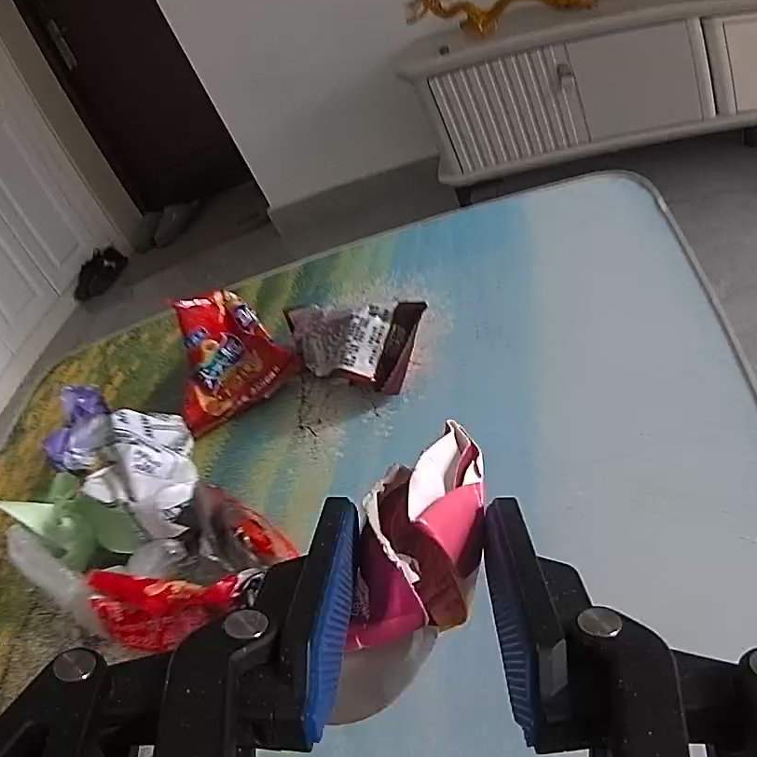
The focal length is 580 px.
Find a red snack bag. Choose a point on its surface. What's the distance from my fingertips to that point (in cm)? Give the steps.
Where the fingertips would meet: at (423, 529), depth ≈ 12.9 cm
Red snack bag: at (240, 366), depth ≈ 32.7 cm
Forward = object depth - fingertip depth = 32.7 - 12.9 = 19.8 cm
Right of the fingertips ≈ -10.6 cm
Down from the fingertips ≈ -3.9 cm
Distance = √(forward² + right² + down²) = √(19.8² + (-10.6)² + (-3.9)²) = 22.8 cm
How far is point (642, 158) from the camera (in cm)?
128.8
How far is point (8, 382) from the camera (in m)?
1.79
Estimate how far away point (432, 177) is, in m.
1.54
